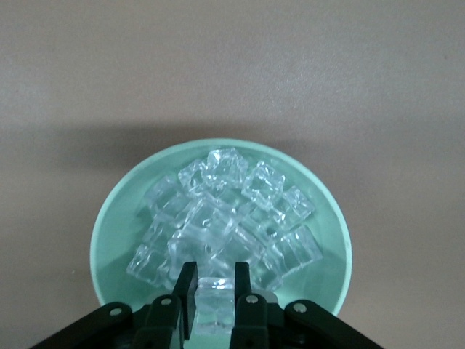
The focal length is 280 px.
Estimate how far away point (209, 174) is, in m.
0.164
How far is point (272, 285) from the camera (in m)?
0.175
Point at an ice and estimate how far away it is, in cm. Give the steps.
Pixel: (262, 187)
Edges: (252, 201), (275, 171)
Size in the image = √((275 - 252)² + (201 - 171)²) = 38 px
Actual size ≈ 2.3 cm
Depth = focal length × actual size / size in the image = 280 × 2.3 / 38 = 16.9 cm
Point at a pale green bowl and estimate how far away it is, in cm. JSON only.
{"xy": [322, 283], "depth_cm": 15.7}
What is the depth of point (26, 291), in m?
0.207
